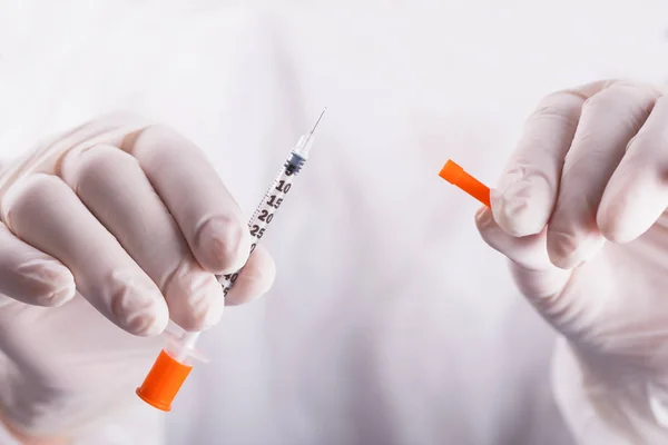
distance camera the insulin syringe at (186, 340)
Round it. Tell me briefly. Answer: Maybe 29 cm.
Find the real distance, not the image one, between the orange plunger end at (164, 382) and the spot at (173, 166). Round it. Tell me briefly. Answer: They're about 7 cm apart.
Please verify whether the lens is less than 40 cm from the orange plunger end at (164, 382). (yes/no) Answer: Yes
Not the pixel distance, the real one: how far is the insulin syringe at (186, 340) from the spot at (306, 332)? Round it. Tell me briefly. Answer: approx 13 cm
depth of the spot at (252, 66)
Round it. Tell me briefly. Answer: 41 cm or so.
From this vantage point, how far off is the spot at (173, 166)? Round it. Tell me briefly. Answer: Depth: 31 cm.
